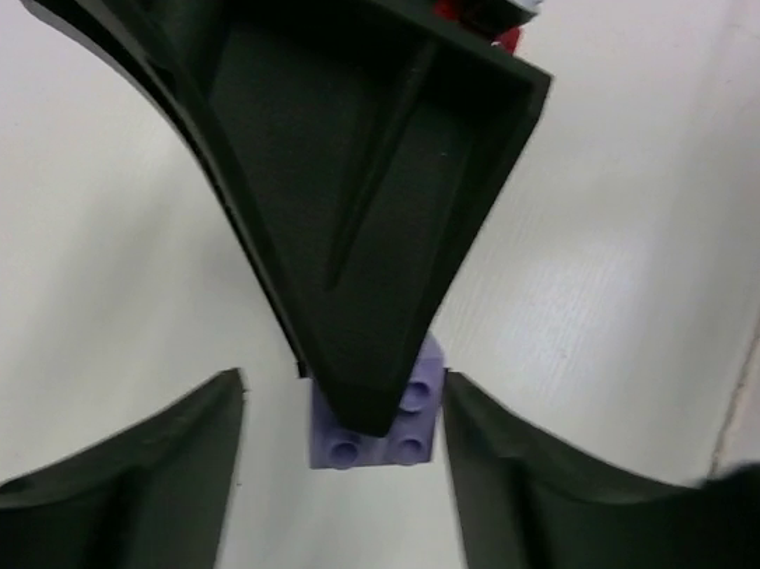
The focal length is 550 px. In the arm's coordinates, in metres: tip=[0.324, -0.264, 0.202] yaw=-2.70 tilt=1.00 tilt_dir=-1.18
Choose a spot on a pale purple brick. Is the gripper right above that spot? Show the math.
Pale purple brick: at (380, 453)
Where the gripper would land: (340, 384)
Gap right in the picture ≈ 0.008 m
Gap up in the picture ≈ -0.016 m
Picture right, in the arm's axes = (cos(yaw), sin(yaw)) = (cos(-2.70), sin(-2.70)) = (-0.904, -0.427)
Picture up, in the arm's axes = (-sin(yaw), cos(yaw)) = (0.427, -0.904)
Move = gap right × picture right + gap up × picture up = 0.008 × (-0.904, -0.427) + (-0.016) × (0.427, -0.904) = (-0.014, 0.011) m
Goal = tip + move = (0.324, -0.264) + (-0.014, 0.011) = (0.310, -0.253) m
Length of the move = √((-0.014)² + 0.011²) = 0.018 m
Lined up (within 0.02 m)? 0.018 < 0.02, so yes
